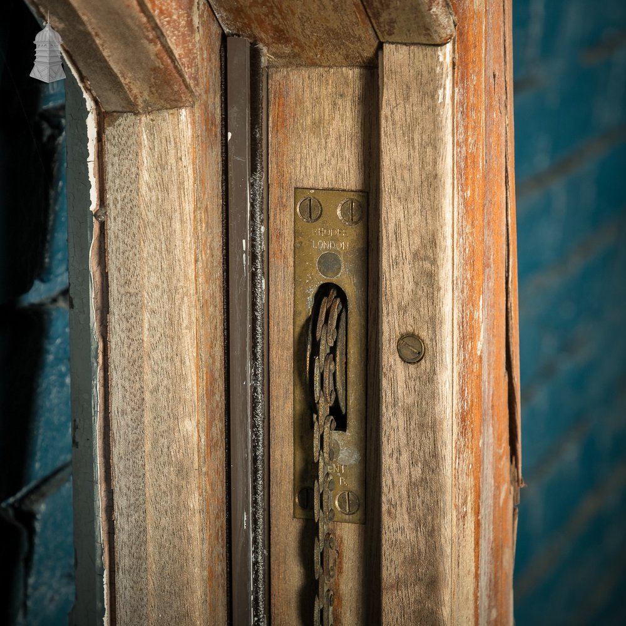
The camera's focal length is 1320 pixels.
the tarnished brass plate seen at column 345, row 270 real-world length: 0.139 m
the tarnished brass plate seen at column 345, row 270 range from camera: 0.553 m
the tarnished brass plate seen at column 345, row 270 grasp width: 0.030 m
